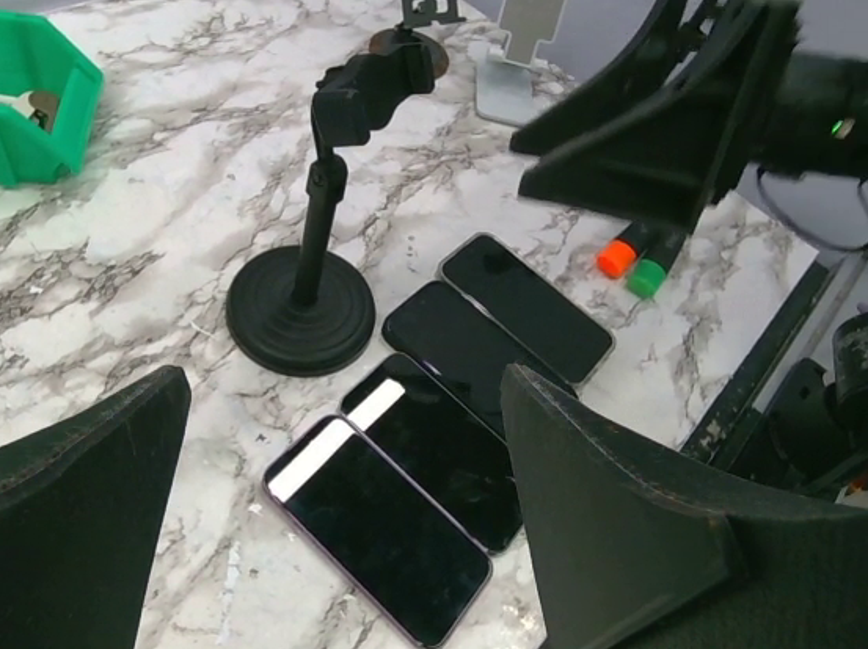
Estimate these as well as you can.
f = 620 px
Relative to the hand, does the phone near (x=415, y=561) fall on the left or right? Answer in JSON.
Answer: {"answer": "right"}
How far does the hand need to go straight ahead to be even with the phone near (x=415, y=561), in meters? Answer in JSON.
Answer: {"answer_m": 0.037}
